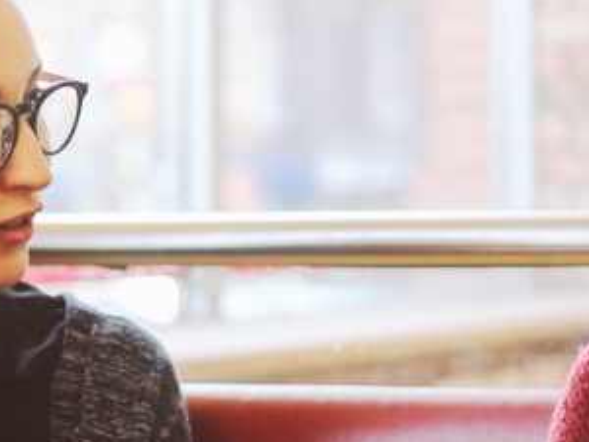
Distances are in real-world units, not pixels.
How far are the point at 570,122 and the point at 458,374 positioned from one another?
0.86 meters

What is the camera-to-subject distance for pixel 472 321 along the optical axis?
13.2 feet

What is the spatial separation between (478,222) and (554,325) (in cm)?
212

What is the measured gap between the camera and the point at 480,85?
4.35 m

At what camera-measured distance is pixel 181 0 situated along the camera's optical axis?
3.99 meters

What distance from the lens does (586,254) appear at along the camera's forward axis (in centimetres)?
142

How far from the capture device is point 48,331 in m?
1.39

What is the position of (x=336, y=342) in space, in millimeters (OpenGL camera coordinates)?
(103, -295, -3665)

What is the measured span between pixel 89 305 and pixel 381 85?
303 centimetres

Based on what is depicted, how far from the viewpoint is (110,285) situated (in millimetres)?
3222

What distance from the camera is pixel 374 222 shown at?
1536 millimetres

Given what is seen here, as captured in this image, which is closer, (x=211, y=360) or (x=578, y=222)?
(x=578, y=222)

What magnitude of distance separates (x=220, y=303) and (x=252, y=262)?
2368 millimetres

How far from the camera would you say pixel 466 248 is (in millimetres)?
1496

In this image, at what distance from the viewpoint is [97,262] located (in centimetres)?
165

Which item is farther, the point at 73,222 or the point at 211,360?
the point at 211,360

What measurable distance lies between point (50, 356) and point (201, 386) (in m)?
0.21

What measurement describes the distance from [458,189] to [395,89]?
341 millimetres

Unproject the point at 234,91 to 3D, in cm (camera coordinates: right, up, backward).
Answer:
(-16, 36, -420)

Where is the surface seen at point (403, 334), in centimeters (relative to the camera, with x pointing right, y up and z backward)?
(28, -29, -388)
